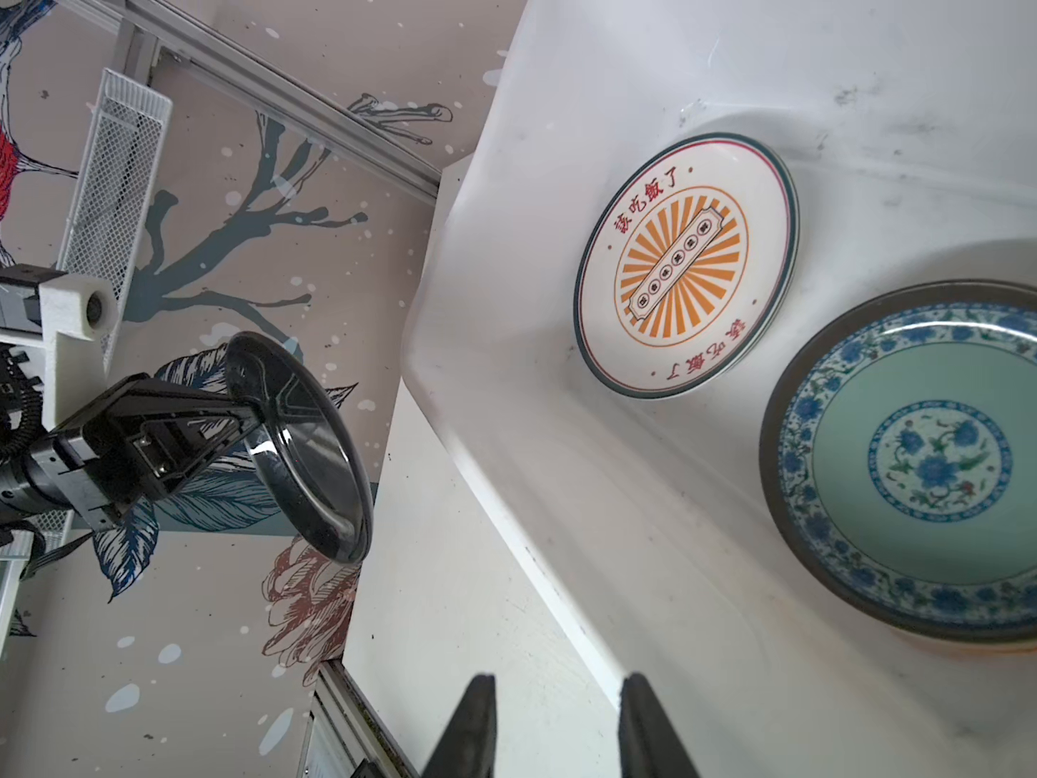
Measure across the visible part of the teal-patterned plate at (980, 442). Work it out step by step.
Physical size ≈ 14.7 cm
Edges: (979, 282), (979, 642)
Size in pixels = 642 - 282 = 360 px
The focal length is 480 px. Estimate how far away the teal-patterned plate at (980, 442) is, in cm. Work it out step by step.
Distance = focal length * physical size / size in pixels = 480 * 14.7 / 360 = 19.6 cm
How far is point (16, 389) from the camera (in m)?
0.304
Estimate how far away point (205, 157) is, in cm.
59.5
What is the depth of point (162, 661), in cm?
62.4
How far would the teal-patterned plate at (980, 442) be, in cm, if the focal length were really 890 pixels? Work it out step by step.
Distance = focal length * physical size / size in pixels = 890 * 14.7 / 360 = 36.3 cm
